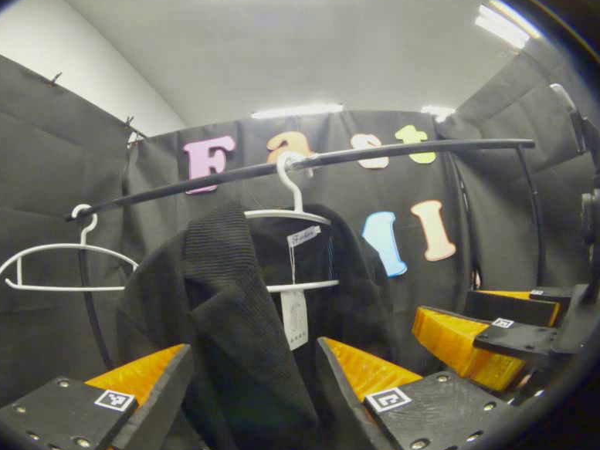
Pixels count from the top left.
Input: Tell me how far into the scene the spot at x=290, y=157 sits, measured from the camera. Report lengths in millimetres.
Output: 344
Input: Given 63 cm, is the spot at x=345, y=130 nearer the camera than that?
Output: No
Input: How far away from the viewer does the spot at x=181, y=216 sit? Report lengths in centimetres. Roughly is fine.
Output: 111
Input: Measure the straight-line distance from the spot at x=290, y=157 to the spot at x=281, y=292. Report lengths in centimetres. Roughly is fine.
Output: 21
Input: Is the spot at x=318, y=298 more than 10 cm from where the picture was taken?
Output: Yes
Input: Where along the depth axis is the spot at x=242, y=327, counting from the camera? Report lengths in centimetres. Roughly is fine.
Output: 20
